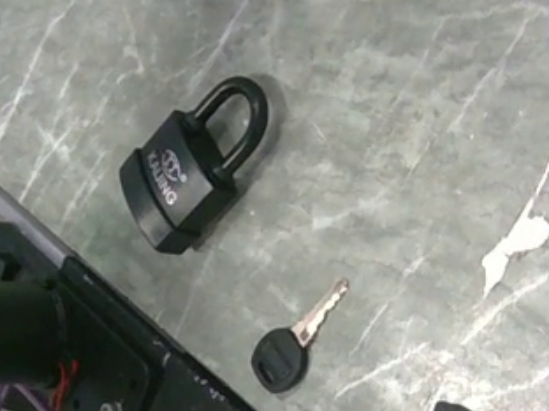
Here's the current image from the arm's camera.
The longest measurement of the small black padlock located at column 176, row 171 is around 0.088 m.
The small black padlock located at column 176, row 171 has a depth from the camera of 0.367 m.
